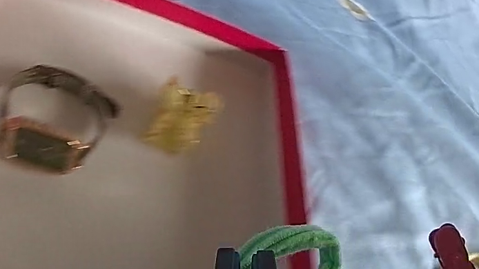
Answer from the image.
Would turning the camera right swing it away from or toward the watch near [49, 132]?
Away from.
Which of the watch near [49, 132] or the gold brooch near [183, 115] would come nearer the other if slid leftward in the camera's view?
The gold brooch.
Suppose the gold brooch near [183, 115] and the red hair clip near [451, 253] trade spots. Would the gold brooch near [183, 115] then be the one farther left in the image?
No.
